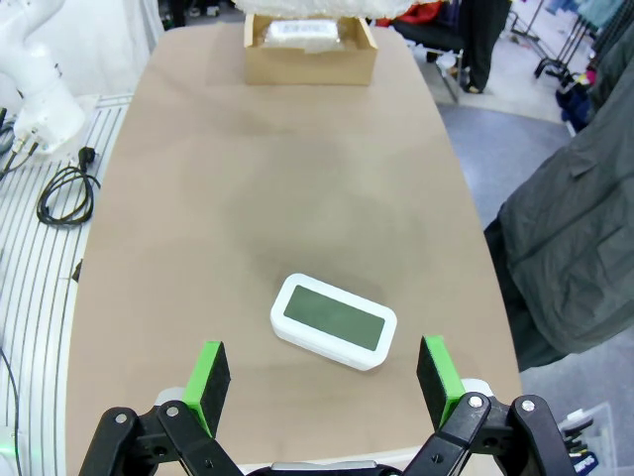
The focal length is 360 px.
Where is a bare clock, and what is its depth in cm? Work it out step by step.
Position in the image: (334, 321)
Edges: (275, 300), (390, 345)
Apparent size = √((390 - 275)² + (345 - 300)²) = 123 px
Actual size ≈ 13.6 cm
Distance from the camera = focal length × actual size / apparent size = 360 × 13.6 / 123 = 39.8 cm
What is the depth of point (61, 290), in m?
0.546
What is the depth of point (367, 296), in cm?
45.7
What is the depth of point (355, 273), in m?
0.471
